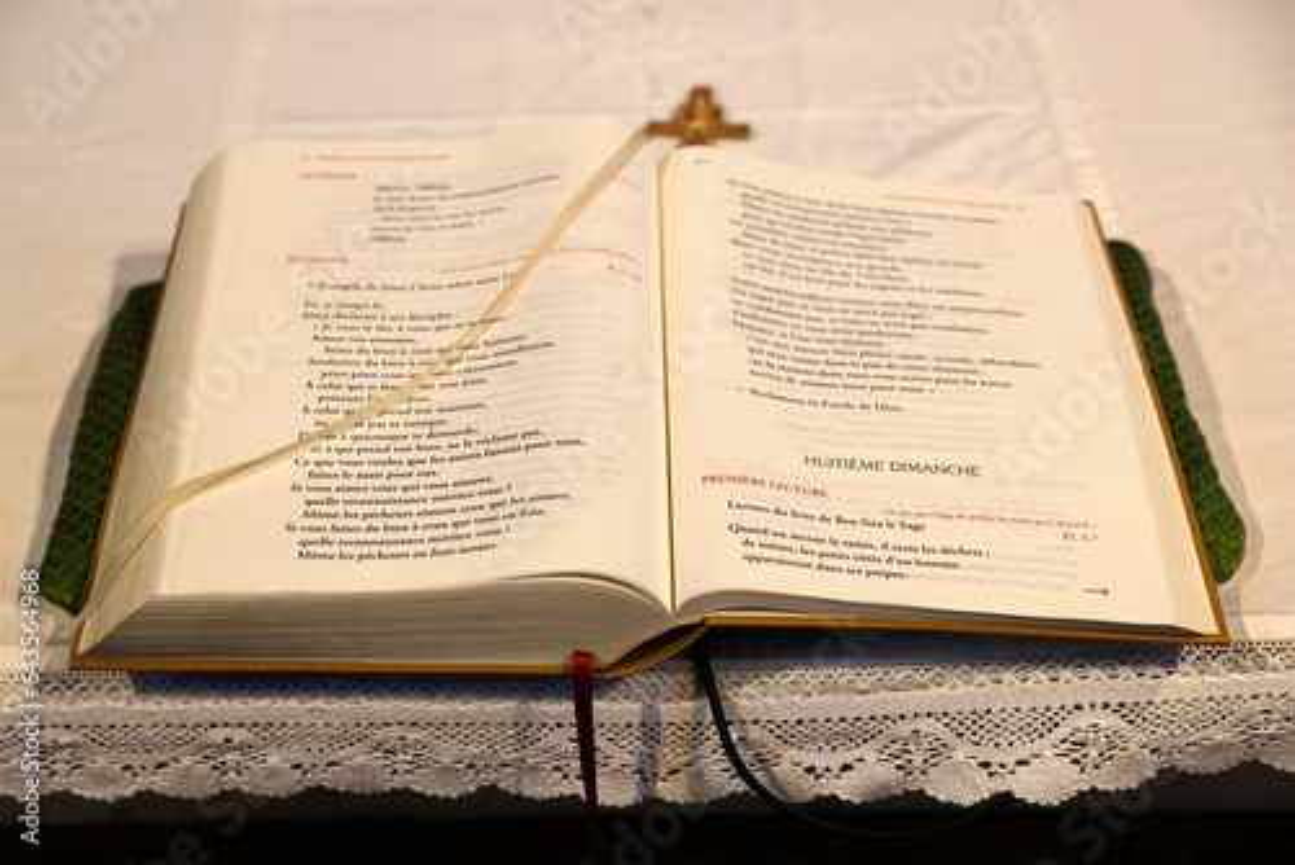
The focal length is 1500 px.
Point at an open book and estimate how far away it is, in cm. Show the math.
Location: (635, 418)
Edges: (138, 410), (1156, 418)
Span in pixels = √((1156 - 138)² + (418 - 410)²) = 1018 px
Real span ≈ 38.0 cm
Distance from the camera = focal length × real span / span in pixels = 1500 × 38.0 / 1018 = 56.0 cm
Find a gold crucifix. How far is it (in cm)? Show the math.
Location: (698, 123)
Edges: (648, 123), (747, 125)
Span in pixels = √((747 - 648)² + (125 - 123)²) = 99 px
Real span ≈ 4.7 cm
Distance from the camera = focal length × real span / span in pixels = 1500 × 4.7 / 99 = 71.2 cm
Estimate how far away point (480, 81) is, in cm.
75.0
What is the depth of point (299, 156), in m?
0.637
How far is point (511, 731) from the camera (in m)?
0.547
